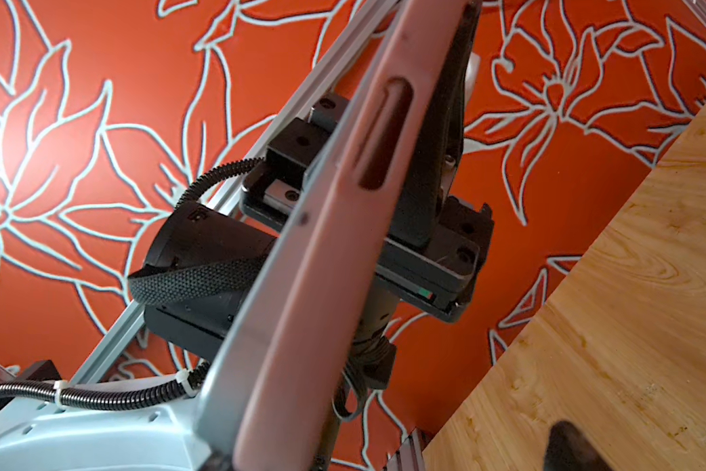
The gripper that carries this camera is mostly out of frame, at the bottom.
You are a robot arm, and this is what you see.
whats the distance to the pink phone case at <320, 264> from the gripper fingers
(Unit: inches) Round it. 2 in
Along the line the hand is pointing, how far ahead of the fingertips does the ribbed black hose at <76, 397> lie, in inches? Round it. 6 in
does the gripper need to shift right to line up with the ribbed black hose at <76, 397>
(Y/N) N
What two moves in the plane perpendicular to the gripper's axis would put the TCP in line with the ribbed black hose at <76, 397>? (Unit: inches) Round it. left: 8 in, down: 6 in
